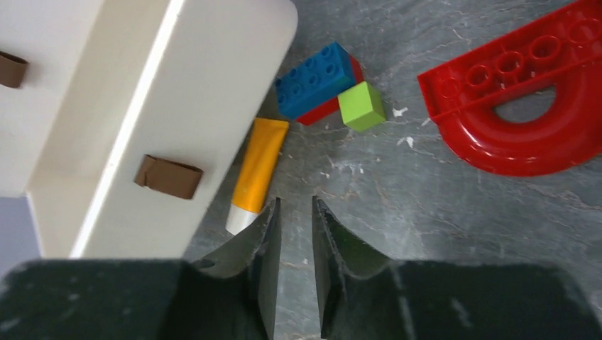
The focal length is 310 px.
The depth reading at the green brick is 22.2 cm.
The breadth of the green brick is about 3.2 cm.
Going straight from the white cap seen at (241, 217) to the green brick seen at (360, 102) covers 15.2 cm.
